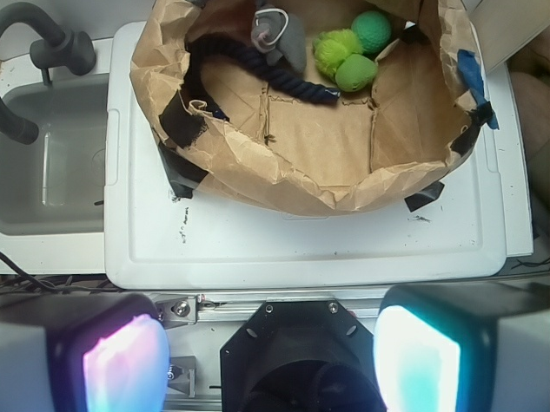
Operator: need distance point (361,283) to the sink seen at (49,163)
No need to be exact. Tell me briefly.
Robot: The distance is about 0.42 m.
